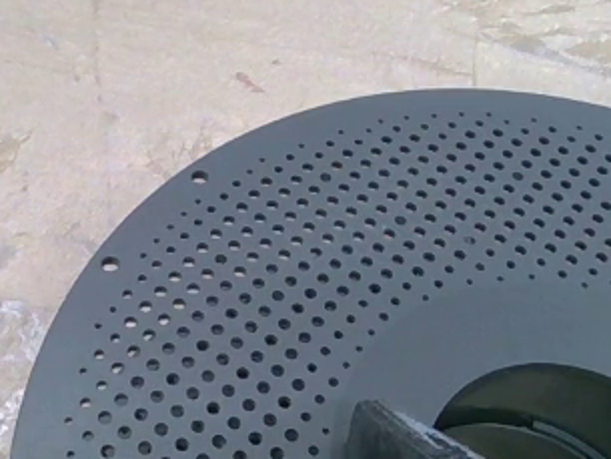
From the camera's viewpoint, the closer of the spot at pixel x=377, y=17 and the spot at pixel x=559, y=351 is the spot at pixel x=559, y=351.
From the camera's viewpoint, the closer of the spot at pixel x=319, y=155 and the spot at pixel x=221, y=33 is the spot at pixel x=319, y=155.
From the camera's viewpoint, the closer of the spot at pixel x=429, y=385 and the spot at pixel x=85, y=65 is the spot at pixel x=429, y=385.
